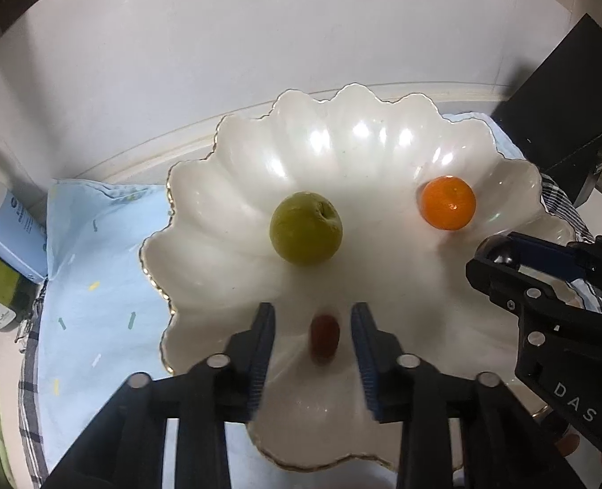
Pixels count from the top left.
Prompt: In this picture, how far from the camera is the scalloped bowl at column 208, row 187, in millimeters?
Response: 188 millimeters

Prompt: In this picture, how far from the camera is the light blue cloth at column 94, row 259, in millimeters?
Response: 214 millimeters

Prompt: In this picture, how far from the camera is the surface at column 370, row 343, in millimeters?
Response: 89 millimeters

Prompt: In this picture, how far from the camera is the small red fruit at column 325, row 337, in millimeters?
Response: 151 millimeters

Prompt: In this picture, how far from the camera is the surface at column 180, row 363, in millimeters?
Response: 105 millimeters

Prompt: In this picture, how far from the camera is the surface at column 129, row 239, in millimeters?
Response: 221 millimeters

